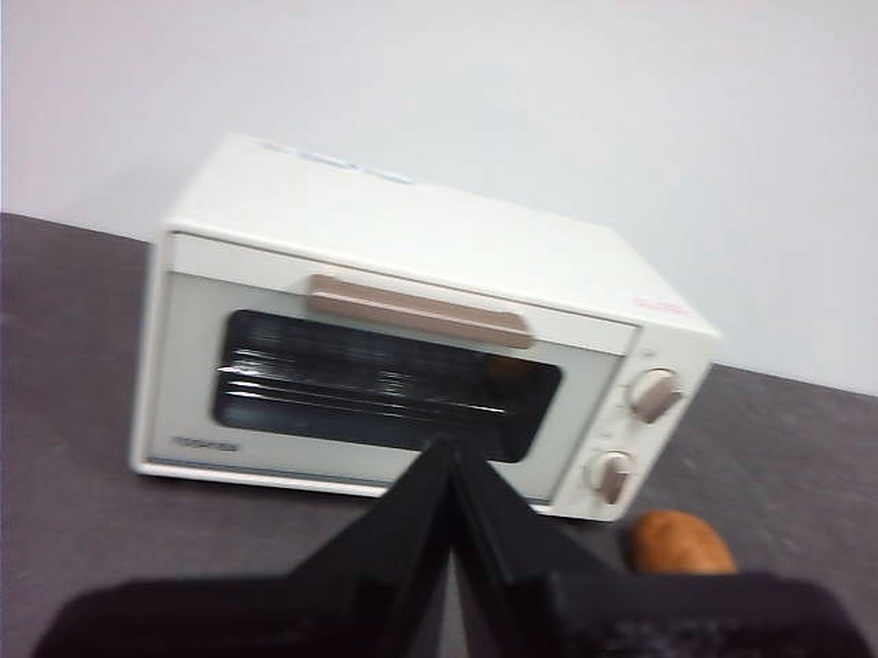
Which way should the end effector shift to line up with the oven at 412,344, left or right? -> Going by the photo, left.
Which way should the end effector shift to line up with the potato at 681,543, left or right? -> Going by the photo, right.
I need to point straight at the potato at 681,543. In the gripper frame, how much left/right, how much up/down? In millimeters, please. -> It's 168 mm right and 236 mm down in the gripper's frame.
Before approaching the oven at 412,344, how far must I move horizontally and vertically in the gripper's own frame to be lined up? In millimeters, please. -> The alignment correction needed for the oven at 412,344 in the gripper frame is 24 mm left and 75 mm down.
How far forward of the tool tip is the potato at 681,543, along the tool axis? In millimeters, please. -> Roughly 269 mm ahead of the tips.
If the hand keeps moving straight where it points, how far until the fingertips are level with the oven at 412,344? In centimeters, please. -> Looks like 25.9 cm.
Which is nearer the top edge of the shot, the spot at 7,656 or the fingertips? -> The fingertips are nearer the top of the shot than the spot at 7,656.
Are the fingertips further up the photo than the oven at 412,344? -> No.
